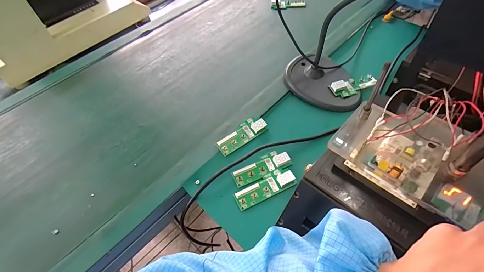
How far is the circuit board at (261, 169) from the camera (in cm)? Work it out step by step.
Edges: (233, 180), (288, 155)
Physical size ≈ 10.1 cm
Size in pixels = √((288 − 233)² + (180 − 155)²) = 60 px
Focal length ≈ 260 px
Depth = focal length × physical size ÷ size in pixels = 260 × 10.1 ÷ 60 = 43.8 cm
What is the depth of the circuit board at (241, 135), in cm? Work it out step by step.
Edges: (218, 150), (263, 119)
Physical size ≈ 9.8 cm
Size in pixels = √((263 − 218)² + (150 − 119)²) = 55 px
Depth = focal length × physical size ÷ size in pixels = 260 × 9.8 ÷ 55 = 46.3 cm
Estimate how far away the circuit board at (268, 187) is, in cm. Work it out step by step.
Edges: (236, 203), (294, 174)
Physical size ≈ 10.2 cm
Size in pixels = √((294 − 236)² + (203 − 174)²) = 65 px
Depth = focal length × physical size ÷ size in pixels = 260 × 10.2 ÷ 65 = 40.8 cm
